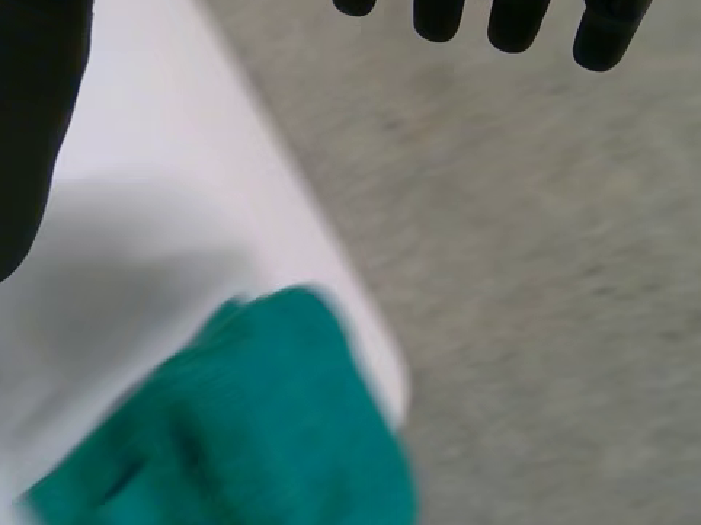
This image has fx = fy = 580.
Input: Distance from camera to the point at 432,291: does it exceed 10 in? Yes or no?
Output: yes
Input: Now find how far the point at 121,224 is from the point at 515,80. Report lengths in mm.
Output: 360 mm
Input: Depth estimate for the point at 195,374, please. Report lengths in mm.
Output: 205 mm
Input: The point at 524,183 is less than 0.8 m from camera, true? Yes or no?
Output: yes
